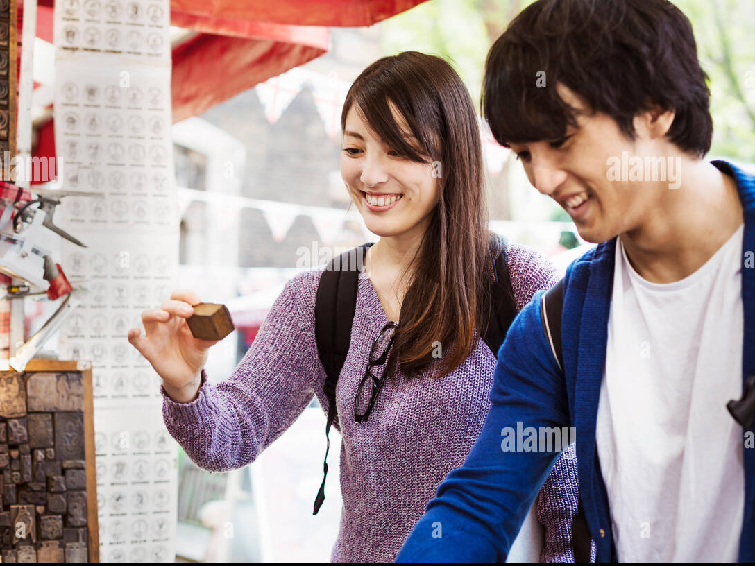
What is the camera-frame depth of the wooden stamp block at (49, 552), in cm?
209.6
